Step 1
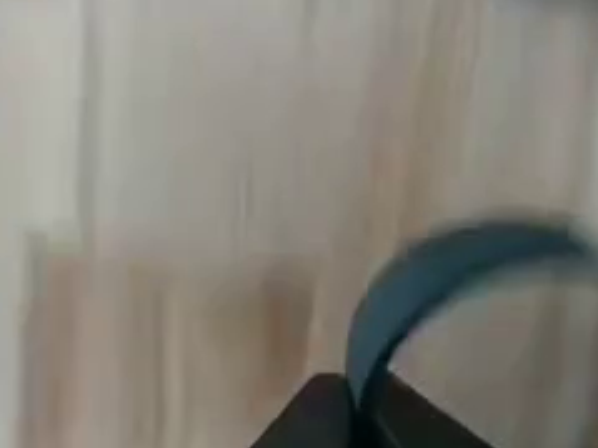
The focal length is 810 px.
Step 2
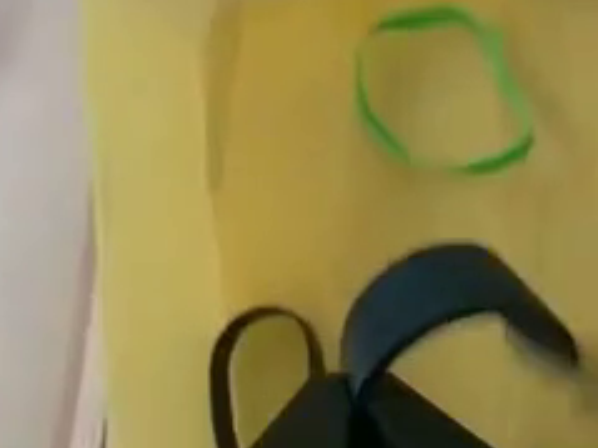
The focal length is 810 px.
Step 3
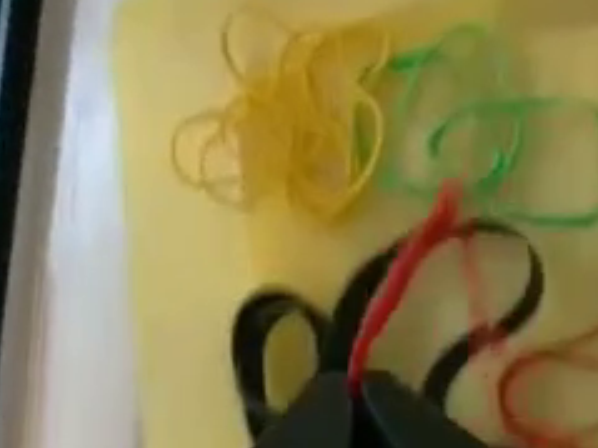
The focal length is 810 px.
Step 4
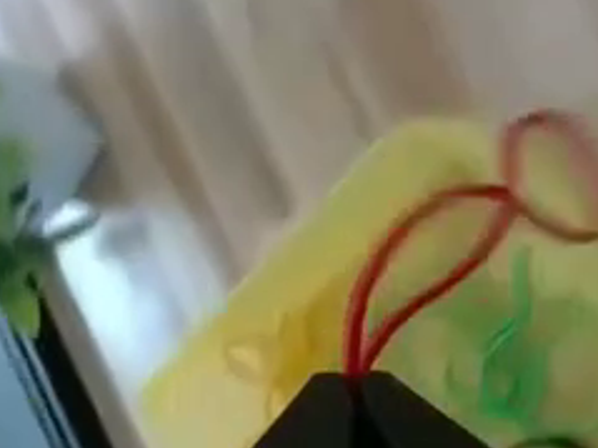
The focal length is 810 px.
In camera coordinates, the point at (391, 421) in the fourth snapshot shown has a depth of 87 mm.
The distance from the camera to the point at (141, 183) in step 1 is 130 mm.
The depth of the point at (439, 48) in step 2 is 272 mm.
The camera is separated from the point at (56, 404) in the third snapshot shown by 375 mm.
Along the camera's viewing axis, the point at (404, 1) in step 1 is 126 mm out.
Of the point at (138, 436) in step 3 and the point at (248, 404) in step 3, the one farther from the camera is the point at (138, 436) in step 3.
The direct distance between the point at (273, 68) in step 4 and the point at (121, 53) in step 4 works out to 89 mm.
